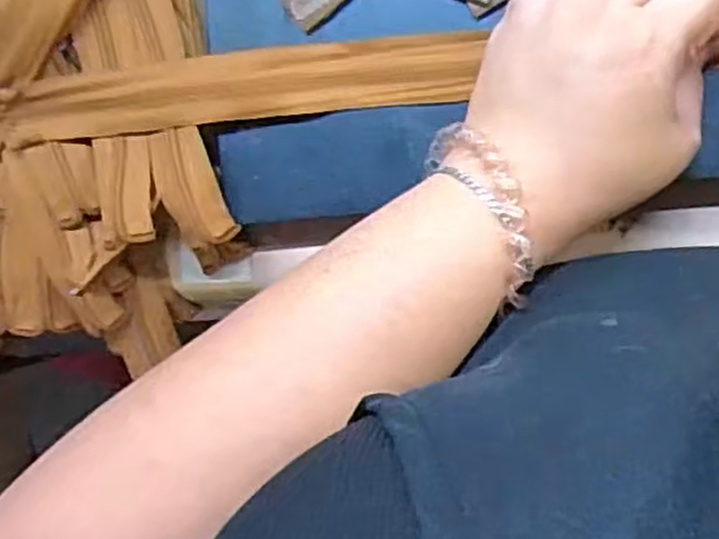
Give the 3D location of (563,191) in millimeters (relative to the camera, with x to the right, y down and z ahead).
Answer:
(77, -30, 278)

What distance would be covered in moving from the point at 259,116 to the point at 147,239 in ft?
0.252

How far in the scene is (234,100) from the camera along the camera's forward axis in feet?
1.165

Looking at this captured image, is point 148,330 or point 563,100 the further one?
point 148,330

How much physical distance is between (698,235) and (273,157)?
0.199 metres

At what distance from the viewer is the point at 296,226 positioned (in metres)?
0.391

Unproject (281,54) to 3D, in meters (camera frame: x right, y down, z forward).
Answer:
(-0.035, -0.099, 0.349)

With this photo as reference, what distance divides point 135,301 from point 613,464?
0.292 m

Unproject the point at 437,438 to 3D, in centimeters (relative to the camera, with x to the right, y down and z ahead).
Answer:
(1.9, 3.9, 18.0)

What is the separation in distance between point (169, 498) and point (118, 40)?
0.238 meters

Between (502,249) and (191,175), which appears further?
(191,175)

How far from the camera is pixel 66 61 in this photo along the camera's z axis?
0.393 meters

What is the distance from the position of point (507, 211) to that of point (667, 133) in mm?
69

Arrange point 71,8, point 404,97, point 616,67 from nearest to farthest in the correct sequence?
point 616,67
point 404,97
point 71,8

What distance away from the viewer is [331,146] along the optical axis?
0.350 meters

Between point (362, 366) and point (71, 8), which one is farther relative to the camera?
point (71, 8)

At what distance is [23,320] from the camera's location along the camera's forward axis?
0.414 m

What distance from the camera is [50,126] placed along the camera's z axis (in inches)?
15.34

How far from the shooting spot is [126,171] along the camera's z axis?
0.377 metres

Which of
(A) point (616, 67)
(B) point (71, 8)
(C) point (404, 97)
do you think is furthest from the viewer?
(B) point (71, 8)

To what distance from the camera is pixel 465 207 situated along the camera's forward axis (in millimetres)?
279

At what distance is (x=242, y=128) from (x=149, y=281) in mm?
96

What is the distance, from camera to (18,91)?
1.268ft
